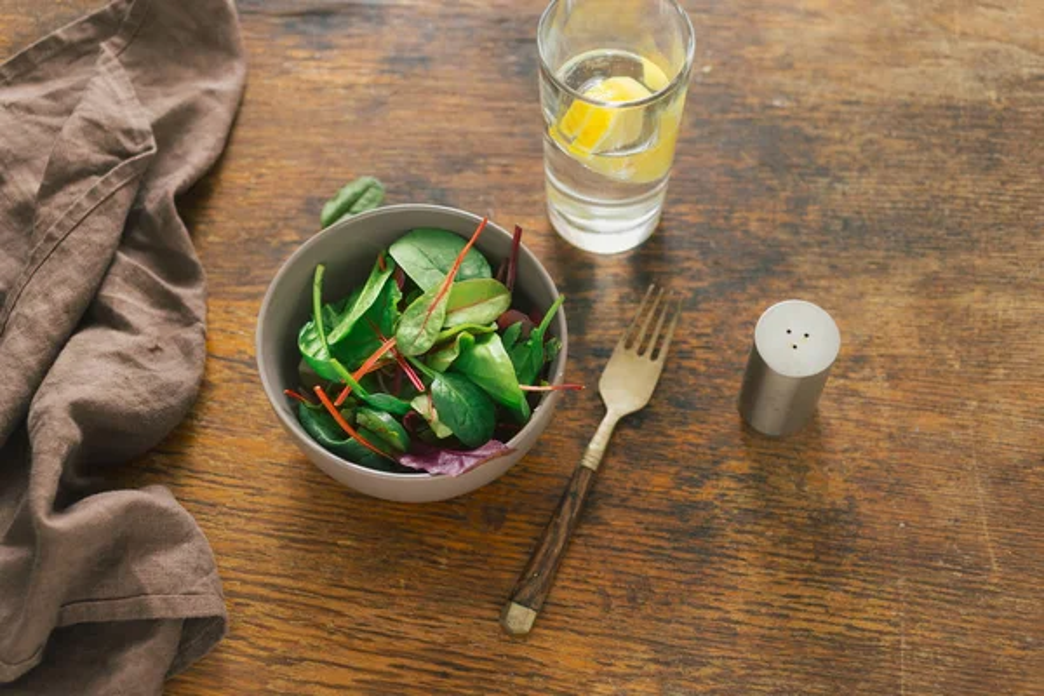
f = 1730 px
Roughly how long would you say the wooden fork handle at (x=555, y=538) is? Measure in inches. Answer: 4.5
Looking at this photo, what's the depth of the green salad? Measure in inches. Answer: 31.9
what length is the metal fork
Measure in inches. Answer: 7.4
